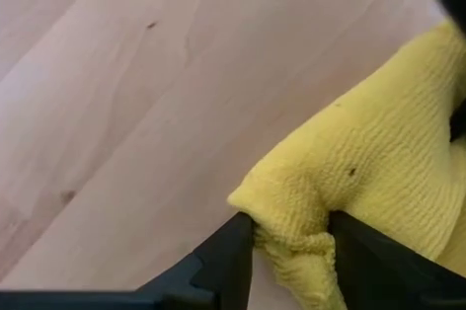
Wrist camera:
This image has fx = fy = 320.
Input: Distance between end-effector fingertips and the ribbed yellow microfibre towel at (384, 168)?
a. 38 mm
b. 27 mm
Output: a
